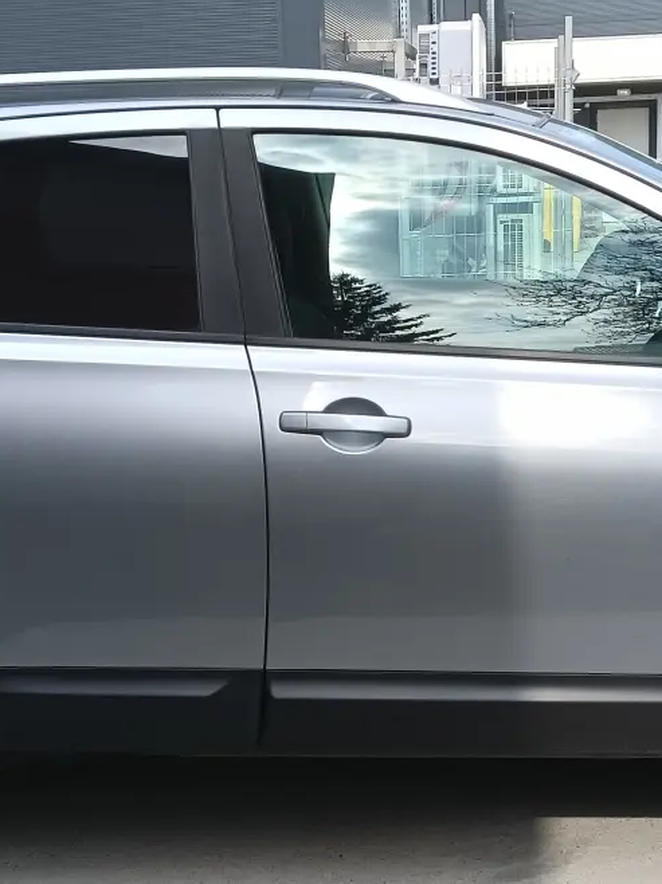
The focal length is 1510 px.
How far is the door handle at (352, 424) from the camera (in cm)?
271.7
